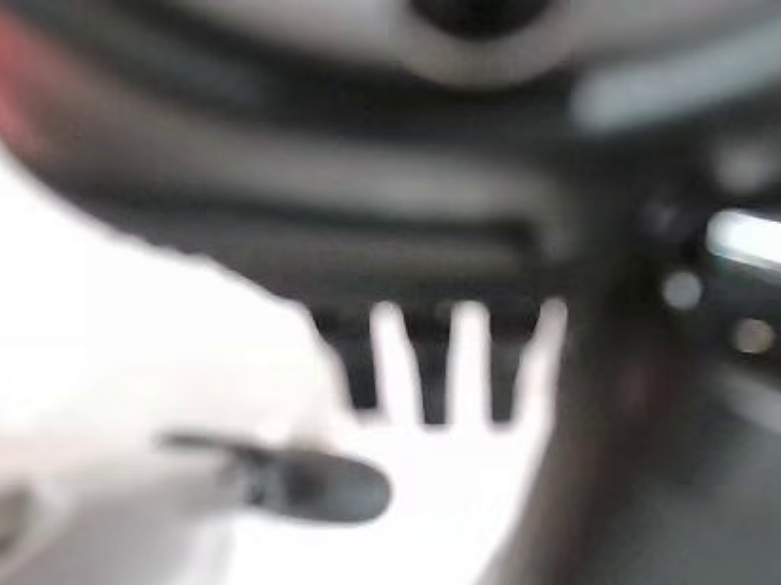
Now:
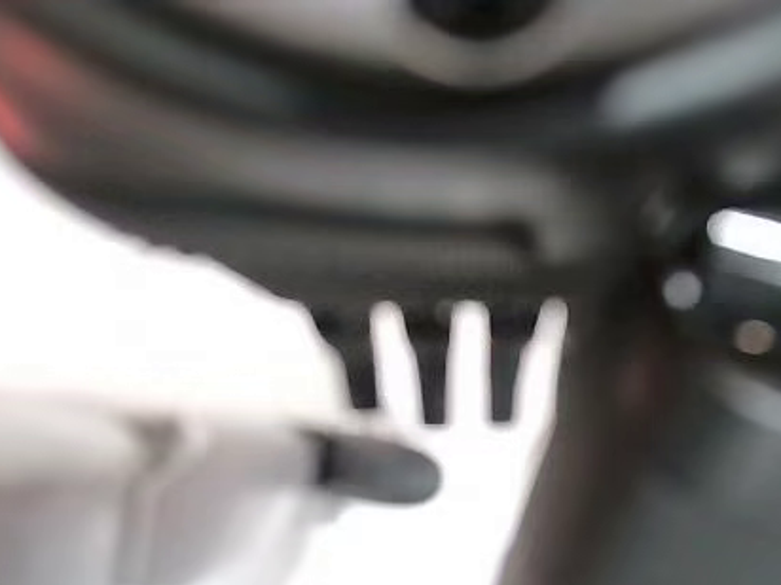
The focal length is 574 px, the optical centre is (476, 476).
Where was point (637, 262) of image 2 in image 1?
on the gripper
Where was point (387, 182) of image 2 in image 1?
on the gripper
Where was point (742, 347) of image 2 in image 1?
on the gripper
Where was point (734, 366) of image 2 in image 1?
on the gripper
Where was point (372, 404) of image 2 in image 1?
on the gripper
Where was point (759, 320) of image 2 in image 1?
on the gripper
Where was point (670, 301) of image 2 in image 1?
on the gripper
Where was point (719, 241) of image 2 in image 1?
on the gripper
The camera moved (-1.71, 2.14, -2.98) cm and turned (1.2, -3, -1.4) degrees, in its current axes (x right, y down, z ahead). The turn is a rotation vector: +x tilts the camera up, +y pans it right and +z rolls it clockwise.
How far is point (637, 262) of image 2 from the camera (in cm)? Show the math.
In image 1: it moves with the camera, so can't triangulate
Depth ≈ 6.5 cm
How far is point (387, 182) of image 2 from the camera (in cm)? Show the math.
In image 1: it moves with the camera, so can't triangulate
Depth ≈ 6.0 cm
